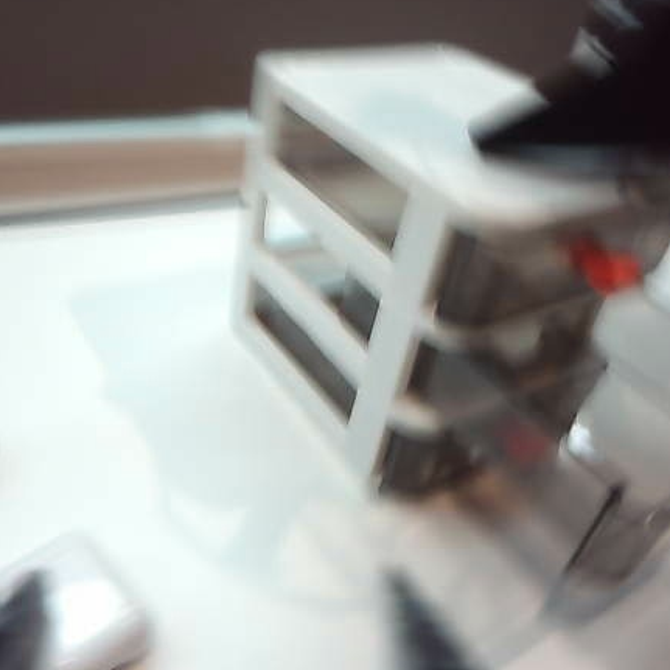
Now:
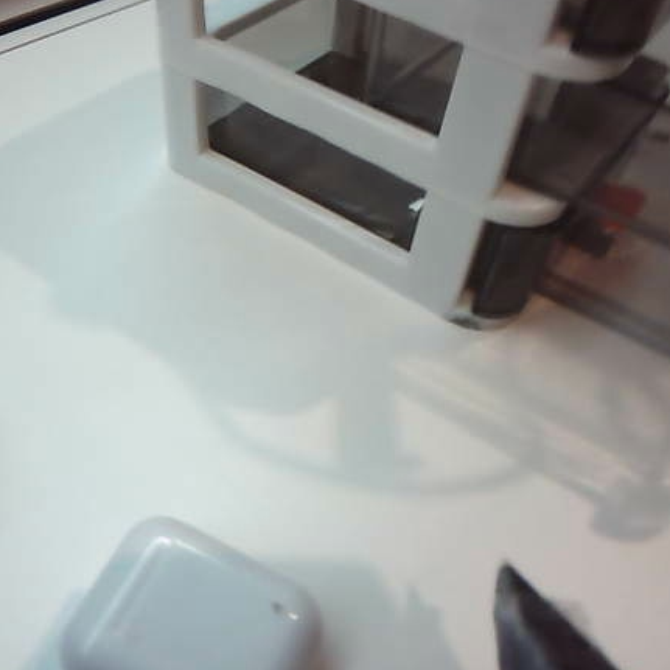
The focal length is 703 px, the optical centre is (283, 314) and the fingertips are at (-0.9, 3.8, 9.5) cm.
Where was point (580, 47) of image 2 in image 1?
[441, 314]
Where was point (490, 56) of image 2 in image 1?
[393, 308]
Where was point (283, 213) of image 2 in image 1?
[282, 379]
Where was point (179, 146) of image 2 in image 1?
[233, 314]
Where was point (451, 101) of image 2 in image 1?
[374, 331]
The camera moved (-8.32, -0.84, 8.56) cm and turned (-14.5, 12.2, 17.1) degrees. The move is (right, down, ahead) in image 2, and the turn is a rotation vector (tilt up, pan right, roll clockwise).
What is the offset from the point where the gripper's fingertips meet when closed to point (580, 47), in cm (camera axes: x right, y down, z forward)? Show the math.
In image 1: (441, 314)
Lens distortion: small
With the camera's turn undone = (441, 314) rotated by (14.5, -12.2, -17.1) degrees = (259, 111)
Disparity in x = 259 - 580 = -321 px
Pixels from centre = 259 - 283 = -24 px
Depth = (focal length × move right - pixels from centre × move ahead) / disparity = (703 × (-8.32) - (-24) × 8.56) / (-321) = (-5848.96 - (-205.44)) / (-321) = -5643.52 / (-321) = 17.6 cm
Right of the camera = (x - centre x) × depth / focal length = (580 - 283) × 17.6 / 703 = 7.4 cm
Down from the camera = (y - centre y) × depth / focal length = (47 - 314) × 17.6 / 703 = -6.7 cm
From the fingertips = (right, down, depth) - fingertips = (7.4, -6.7, 17.6) - (-0.9, 3.8, 9.5) = (8.3, -10.5, 8.1) cm
Between the fingers? no
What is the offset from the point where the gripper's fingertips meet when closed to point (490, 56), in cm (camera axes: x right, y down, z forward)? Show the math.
In image 1: (393, 308)
Lens distortion: small
With the camera's turn undone = (393, 308) rotated by (14.5, -12.2, -17.1) degrees = (211, 118)
Disparity in x = 211 - 490 = -279 px
Pixels from centre = 211 - 283 = -72 px
Depth = (focal length × move right - pixels from centre × move ahead) / disparity = (703 × (-8.32) - (-72) × 8.56) / (-279) = (-5848.96 - (-616.32)) / (-279) = -5232.64 / (-279) = 18.8 cm
Right of the camera = (x - centre x) × depth / focal length = (490 - 283) × 18.8 / 703 = 5.5 cm
Down from the camera = (y - centre y) × depth / focal length = (56 - 314) × 18.8 / 703 = -6.9 cm
From the fingertips = (right, down, depth) - fingertips = (5.5, -6.9, 18.8) - (-0.9, 3.8, 9.5) = (6.4, -10.7, 9.3) cm
Between the fingers? no
